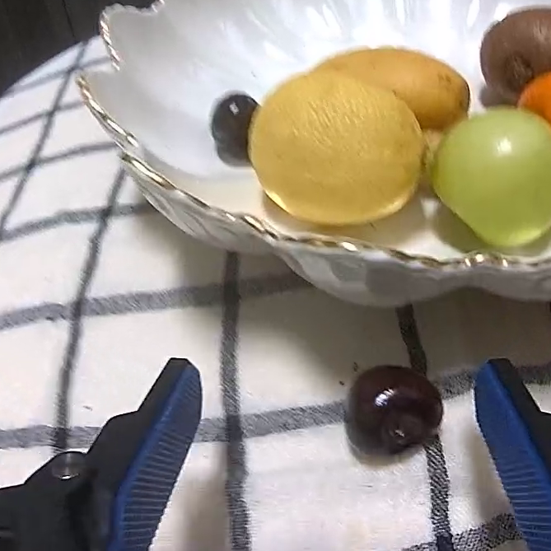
<question>Which way would a fan aimed from the lemon at the kiwi push the air, right or left as seen by the camera?</question>
<answer>right</answer>
<question>After a quarter turn clockwise of the image, which of the loose dark cherry located at <395, 410> or the green fruit located at <501, 179> lies closer to the right edge?</question>
<answer>the green fruit</answer>
<question>Someone meant to say 'the left one' of the lemon and the green fruit located at <501, 179>, as the camera sees them, but said 'the right one' by mistake. Which did they intend, the green fruit located at <501, 179> or the lemon?</question>
<answer>the lemon</answer>
<question>With the photo rotated by two full turns, is the loose dark cherry located at <395, 410> to the right or left of the kiwi?</question>
<answer>left</answer>
<question>After a left-right flip of the image, is the mango to the right or left of the green fruit located at <501, 179>?</question>
<answer>right</answer>
<question>Would a gripper starting at the right edge of the image have more or less risk of hitting the mango than one at the left edge?</question>
<answer>more</answer>
